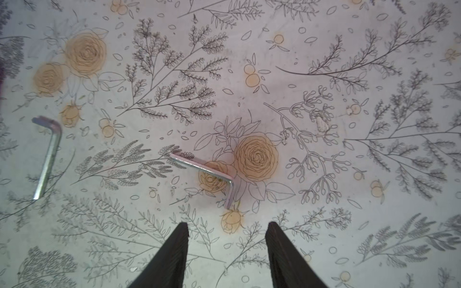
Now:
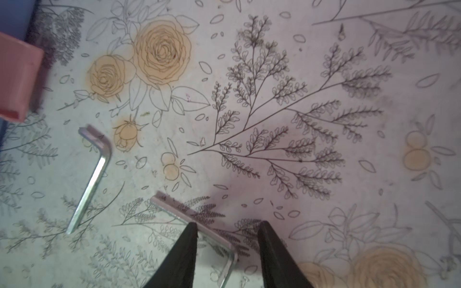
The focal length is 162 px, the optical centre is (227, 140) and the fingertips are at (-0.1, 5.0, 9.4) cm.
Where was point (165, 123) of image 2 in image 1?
[97, 99]
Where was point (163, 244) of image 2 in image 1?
[112, 184]
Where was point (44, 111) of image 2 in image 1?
[2, 115]
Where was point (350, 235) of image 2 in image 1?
[229, 136]
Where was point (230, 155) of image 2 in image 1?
[145, 108]
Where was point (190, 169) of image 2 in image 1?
[120, 125]
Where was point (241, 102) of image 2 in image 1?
[145, 72]
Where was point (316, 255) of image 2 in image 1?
[213, 155]
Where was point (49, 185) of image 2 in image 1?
[14, 170]
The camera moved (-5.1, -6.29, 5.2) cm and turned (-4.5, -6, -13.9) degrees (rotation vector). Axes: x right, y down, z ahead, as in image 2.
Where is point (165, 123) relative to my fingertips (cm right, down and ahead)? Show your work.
Same point in image 1: (97, 99)
Lens distortion: small
With the camera's turn undone = (97, 99) rotated by (4.5, 6, 13.9) degrees = (134, 62)
Shift in y = 62 - 123 = -61 px
Pixels from centre = 62 - 140 = -78 px
Depth = (focal length * move down - pixels from centre * move ahead) / shift = (162 * (-6.29) - (-78) * 5.2) / (-61) = (-1018.98 - (-405.6)) / (-61) = -613.38 / (-61) = 10.1 cm
Right of the camera = (x - centre x) * depth / focal length = (165 - 227) * 10.1 / 162 = -3.9 cm
Down from the camera = (y - centre y) * depth / focal length = (123 - 140) * 10.1 / 162 = -1.1 cm
From the fingertips = (right, down, depth) - fingertips = (-3.9, -1.1, 10.1) - (-0.1, 5.0, 9.4) = (-3.8, -6.1, 0.7) cm
Between the fingers? no
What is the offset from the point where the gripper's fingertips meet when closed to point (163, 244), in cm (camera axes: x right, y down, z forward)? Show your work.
Same point in image 1: (112, 184)
Lens distortion: small
With the camera's turn undone = (112, 184) rotated by (4.5, 6, 13.9) degrees = (132, 144)
Shift in y = 144 - 244 = -100 px
Pixels from centre = 144 - 140 = 4 px
Depth = (focal length * move down - pixels from centre * move ahead) / shift = (162 * (-6.29) - 4 * 5.2) / (-100) = (-1018.98 - 20.8) / (-100) = -1039.78 / (-100) = 10.4 cm
Right of the camera ≈ -4.1 cm
Down from the camera ≈ 6.3 cm
From the fingertips = (right, down, depth) - fingertips = (-4.1, 6.3, 10.4) - (-0.1, 5.0, 9.4) = (-4.0, 1.3, 1.0) cm
Between the fingers? maybe
